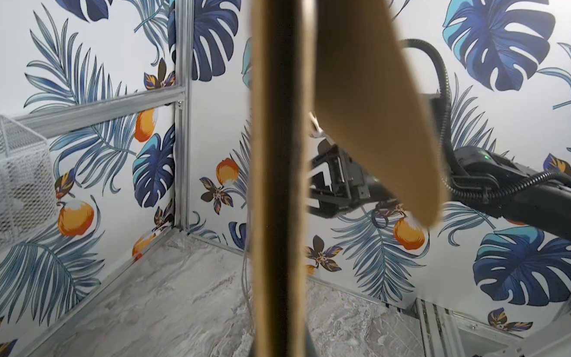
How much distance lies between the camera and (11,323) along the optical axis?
504 mm

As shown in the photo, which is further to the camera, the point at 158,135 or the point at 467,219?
the point at 158,135

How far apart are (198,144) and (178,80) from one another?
175 mm

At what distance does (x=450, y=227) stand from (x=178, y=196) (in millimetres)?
759

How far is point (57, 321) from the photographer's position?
0.59 m

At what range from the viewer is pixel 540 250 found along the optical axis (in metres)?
0.68

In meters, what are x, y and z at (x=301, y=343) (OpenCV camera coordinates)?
(0.004, 0.035, 0.068)

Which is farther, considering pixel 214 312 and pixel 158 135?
pixel 158 135

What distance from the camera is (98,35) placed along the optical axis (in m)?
0.52

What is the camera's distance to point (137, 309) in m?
0.64

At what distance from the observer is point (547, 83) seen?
560mm

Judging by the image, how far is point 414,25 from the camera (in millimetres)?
595

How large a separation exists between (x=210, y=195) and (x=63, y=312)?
425 millimetres

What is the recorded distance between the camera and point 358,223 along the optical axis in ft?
2.58

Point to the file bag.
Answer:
(276, 144)

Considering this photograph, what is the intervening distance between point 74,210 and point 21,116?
0.677 feet

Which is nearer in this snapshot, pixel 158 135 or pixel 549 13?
pixel 549 13

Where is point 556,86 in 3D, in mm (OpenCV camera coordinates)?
(523, -167, 557)
